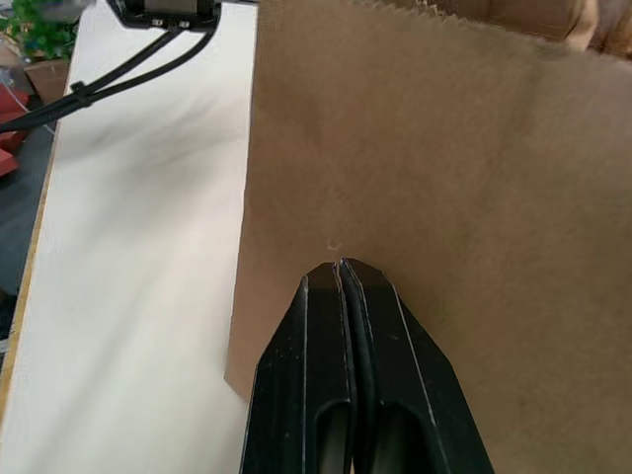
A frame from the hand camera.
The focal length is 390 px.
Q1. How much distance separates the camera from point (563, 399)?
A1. 7.4cm

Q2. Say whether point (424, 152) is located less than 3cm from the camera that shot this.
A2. no

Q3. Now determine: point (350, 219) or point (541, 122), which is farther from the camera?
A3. point (350, 219)

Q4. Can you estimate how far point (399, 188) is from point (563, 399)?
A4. 5.2cm

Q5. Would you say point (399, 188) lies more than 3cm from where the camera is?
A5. yes

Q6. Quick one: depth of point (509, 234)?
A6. 6.9cm

